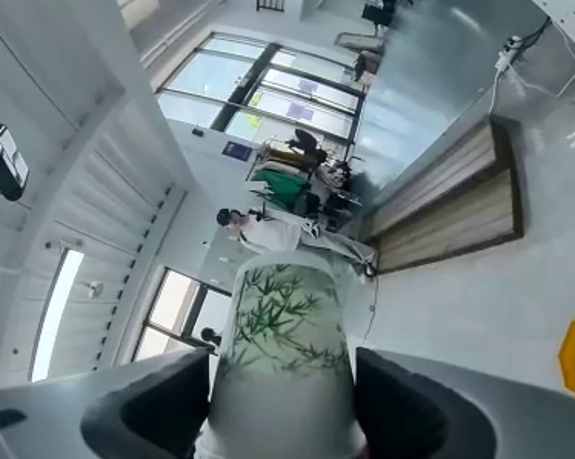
**Quick sanity check: point x=180, y=171 more than 2 meters out from the camera? Write 1 for yes and 0 for no.**
1

**Depth reading at point x=194, y=146? Use metres.**
3.78

**By how much does the camera's distance to point x=228, y=258 exceed its distance to point x=409, y=270? Use metres.**
1.09

